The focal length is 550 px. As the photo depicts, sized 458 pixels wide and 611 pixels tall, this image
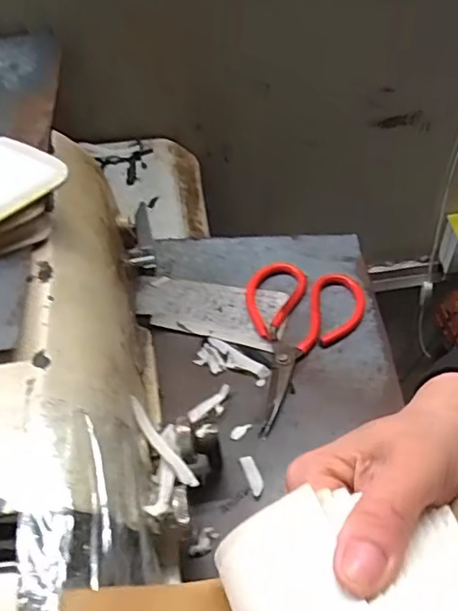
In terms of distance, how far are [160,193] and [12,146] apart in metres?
0.237

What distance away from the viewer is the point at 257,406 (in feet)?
1.470

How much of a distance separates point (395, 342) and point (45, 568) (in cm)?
88.7

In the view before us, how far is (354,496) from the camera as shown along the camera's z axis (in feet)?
0.622

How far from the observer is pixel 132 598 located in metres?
0.189

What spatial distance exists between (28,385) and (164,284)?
0.247 meters

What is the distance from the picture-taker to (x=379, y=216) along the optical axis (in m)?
0.854

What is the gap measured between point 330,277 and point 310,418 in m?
0.155

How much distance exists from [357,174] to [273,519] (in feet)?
2.233

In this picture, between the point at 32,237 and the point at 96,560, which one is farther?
the point at 32,237

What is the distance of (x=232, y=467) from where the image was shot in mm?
413

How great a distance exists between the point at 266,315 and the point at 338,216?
0.407m

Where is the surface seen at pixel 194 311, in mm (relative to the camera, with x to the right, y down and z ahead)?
(-29, 9, 521)

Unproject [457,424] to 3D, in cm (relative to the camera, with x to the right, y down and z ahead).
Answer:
(9.8, 5.1, 22.1)

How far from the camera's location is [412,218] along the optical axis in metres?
0.852

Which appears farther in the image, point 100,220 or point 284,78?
point 284,78

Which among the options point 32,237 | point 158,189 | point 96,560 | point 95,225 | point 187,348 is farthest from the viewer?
point 158,189

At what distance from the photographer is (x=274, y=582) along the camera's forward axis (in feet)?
0.576

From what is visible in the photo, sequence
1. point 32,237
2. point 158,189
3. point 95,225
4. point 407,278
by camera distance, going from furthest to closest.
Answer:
point 407,278 → point 158,189 → point 95,225 → point 32,237

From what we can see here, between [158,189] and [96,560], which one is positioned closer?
[96,560]

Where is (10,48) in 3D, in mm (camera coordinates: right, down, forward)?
(-198, -233, 588)

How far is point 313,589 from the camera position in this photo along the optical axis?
0.550ft

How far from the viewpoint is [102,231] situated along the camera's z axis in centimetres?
44.8
